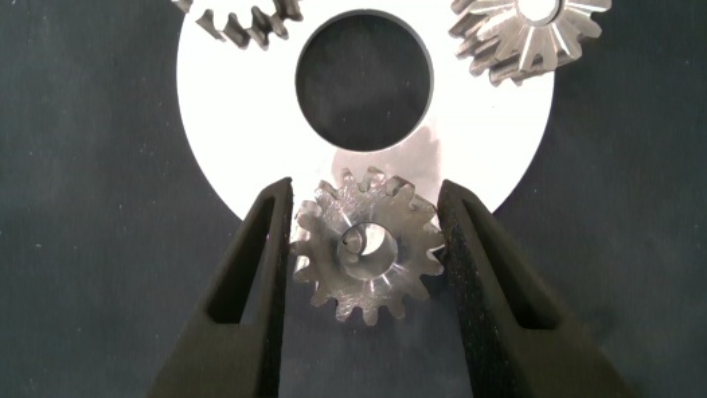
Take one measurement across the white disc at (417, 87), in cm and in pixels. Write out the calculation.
Real size ≈ 13.5 cm
Edges: (179, 96), (553, 82)
Apparent size = sqrt((553 - 179)^2 + (96 - 82)^2) = 374 px
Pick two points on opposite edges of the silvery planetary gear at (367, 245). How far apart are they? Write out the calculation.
Real size ≈ 4.3 cm
Edges: (367, 171), (367, 324)
Apparent size = 324 - 171 = 153 px
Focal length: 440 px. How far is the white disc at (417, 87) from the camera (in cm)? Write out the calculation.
Distance = focal length * real size / apparent size = 440 * 13.5 / 374 = 15.9 cm
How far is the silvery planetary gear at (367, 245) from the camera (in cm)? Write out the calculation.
Distance = focal length * real size / apparent size = 440 * 4.3 / 153 = 12.4 cm
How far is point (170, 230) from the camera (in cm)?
17.4
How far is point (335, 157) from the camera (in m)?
0.16
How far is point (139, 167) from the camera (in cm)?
17.0
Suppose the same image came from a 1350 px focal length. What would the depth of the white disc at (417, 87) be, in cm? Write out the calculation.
Distance = focal length * real size / apparent size = 1350 * 13.5 / 374 = 48.7 cm
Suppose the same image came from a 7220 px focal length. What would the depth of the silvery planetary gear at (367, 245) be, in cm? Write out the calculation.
Distance = focal length * real size / apparent size = 7220 * 4.3 / 153 = 202.9 cm
